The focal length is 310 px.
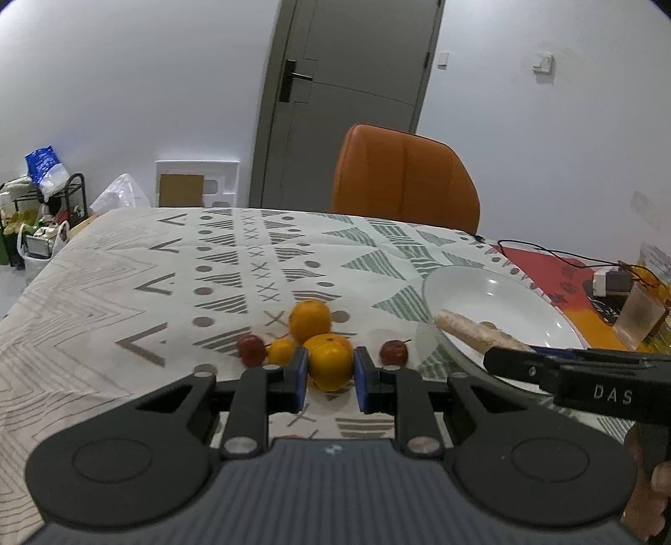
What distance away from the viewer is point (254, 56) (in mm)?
1229

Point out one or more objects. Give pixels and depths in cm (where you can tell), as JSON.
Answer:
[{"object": "rack", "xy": [42, 210]}, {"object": "red mat", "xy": [545, 268], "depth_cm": 57.1}, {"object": "glass", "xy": [640, 312]}, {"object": "small orange fruit", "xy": [281, 350], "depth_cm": 22.3}, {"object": "segment", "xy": [474, 331], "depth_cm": 18.9}, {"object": "orange chair", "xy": [405, 176], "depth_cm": 81.5}]

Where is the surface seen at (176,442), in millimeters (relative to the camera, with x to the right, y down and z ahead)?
(-34, 35, 55)

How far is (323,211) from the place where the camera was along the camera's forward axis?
1791 millimetres

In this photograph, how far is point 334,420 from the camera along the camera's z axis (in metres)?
0.201

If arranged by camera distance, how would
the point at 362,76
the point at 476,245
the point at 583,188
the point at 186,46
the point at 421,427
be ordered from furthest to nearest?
the point at 362,76
the point at 186,46
the point at 583,188
the point at 476,245
the point at 421,427

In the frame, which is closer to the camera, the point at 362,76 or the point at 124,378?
the point at 124,378

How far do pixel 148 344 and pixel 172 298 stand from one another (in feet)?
0.206

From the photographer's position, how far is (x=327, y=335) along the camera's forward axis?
0.751 feet

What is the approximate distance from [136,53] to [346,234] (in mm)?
1590

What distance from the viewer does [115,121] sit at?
3.886 ft

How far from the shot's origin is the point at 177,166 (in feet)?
4.615

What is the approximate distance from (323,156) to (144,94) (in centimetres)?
105.2

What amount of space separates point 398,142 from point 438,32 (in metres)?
1.263

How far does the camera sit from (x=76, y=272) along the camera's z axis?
26.1 centimetres

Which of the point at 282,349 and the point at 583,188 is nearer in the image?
the point at 282,349

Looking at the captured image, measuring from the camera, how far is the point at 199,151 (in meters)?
1.430

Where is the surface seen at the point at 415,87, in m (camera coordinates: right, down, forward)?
(0.476, -1.109, 1.508)
